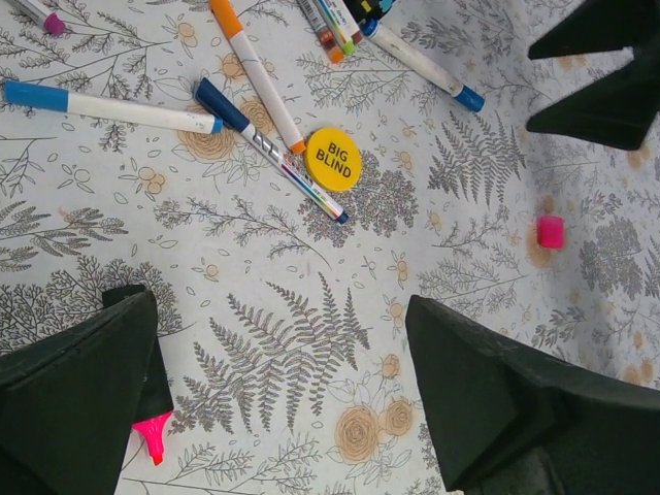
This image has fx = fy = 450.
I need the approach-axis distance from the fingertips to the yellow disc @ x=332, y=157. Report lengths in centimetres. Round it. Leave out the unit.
19
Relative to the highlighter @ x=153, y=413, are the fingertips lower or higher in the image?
higher
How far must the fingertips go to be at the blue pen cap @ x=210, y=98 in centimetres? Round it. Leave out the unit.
19
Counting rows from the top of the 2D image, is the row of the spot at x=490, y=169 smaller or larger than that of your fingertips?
smaller
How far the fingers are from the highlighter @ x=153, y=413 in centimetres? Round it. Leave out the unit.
13
